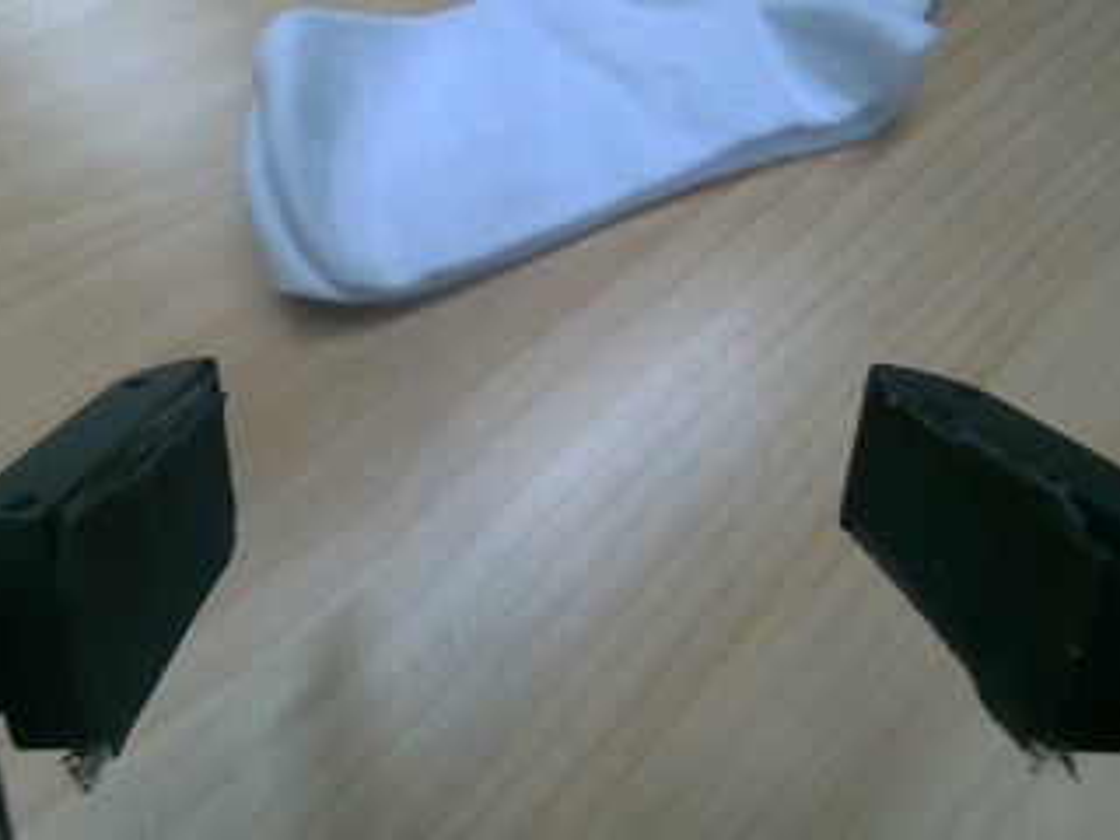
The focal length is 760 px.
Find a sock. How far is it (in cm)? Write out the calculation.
Location: (572, 131)
Edges: (242, 159), (868, 134)
Apparent size = √((868 - 242)² + (159 - 134)²) = 626 px
Actual size ≈ 15.9 cm
Depth = focal length × actual size / apparent size = 760 × 15.9 / 626 = 19.3 cm
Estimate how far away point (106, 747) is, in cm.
6.9
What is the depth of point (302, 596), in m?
0.141
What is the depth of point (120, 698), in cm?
7.1
